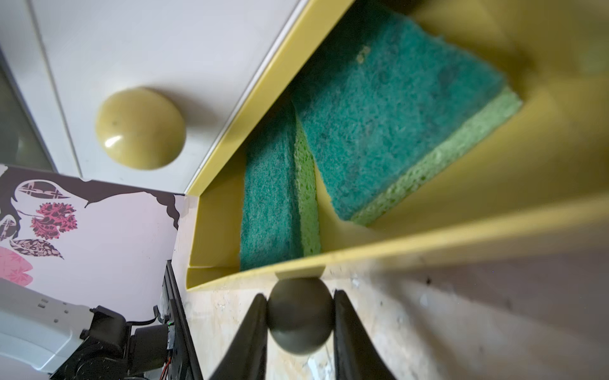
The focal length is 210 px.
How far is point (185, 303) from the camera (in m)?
0.41
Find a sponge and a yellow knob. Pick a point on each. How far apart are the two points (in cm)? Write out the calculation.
Sponge: at (398, 100), depth ≈ 7.6 cm
Yellow knob: at (140, 127), depth ≈ 7.2 cm
Difference across the image ≈ 9.0 cm
Depth difference = 7.6 − 7.2 = 0.4 cm
Straight-line distance = √(difference across the image² + depth difference²) = √(9.0² + 0.4²) = 9.0 cm
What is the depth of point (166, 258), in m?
0.68
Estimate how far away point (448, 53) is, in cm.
6.4
